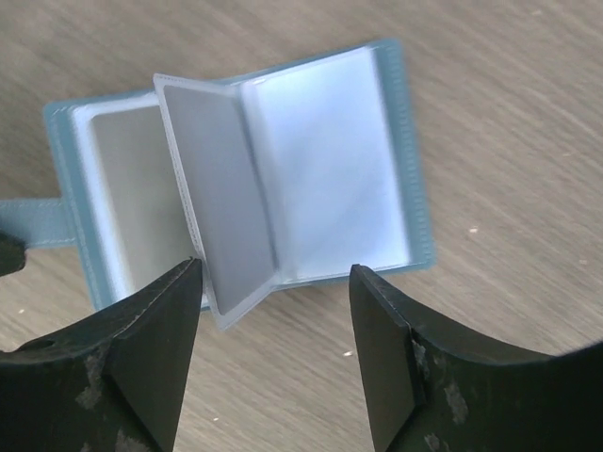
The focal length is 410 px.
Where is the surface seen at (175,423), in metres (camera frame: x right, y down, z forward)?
(-0.037, 0.057, 0.116)

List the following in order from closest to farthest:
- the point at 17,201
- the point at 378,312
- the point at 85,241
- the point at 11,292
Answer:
the point at 378,312
the point at 17,201
the point at 85,241
the point at 11,292

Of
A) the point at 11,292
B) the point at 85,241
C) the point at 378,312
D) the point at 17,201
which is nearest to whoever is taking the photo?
the point at 378,312

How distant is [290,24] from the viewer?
0.617 ft

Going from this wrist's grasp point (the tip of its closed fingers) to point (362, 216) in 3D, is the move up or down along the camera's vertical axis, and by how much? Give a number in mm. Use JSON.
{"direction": "up", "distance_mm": 22}

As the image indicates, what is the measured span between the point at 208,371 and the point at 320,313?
2.59 inches

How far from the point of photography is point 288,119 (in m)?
0.190

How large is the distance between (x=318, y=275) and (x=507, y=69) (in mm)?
131

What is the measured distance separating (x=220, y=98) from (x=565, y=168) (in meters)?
0.164

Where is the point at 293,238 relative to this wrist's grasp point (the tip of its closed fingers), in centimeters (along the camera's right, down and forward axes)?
(0.7, -1.1, 4.7)

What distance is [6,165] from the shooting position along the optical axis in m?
0.192

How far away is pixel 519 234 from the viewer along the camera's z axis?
0.664 feet

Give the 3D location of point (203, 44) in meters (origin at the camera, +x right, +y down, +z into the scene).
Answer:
(-0.046, -0.085, 0.188)

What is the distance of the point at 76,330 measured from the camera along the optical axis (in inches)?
3.23

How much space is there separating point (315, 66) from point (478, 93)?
0.077 metres

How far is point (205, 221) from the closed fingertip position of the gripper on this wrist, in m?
0.030

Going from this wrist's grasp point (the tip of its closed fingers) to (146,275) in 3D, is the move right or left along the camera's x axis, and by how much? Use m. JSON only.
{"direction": "left", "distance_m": 0.057}

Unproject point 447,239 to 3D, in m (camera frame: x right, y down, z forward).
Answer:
(0.070, 0.007, 0.202)

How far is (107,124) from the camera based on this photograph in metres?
0.175

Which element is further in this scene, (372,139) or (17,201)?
(372,139)

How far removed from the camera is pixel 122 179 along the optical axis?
0.176 metres

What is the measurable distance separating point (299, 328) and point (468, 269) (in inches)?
3.49

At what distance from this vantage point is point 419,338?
0.081 m

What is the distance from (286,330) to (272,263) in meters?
0.039

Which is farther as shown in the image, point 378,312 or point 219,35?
point 219,35

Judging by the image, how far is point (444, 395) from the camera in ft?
0.212
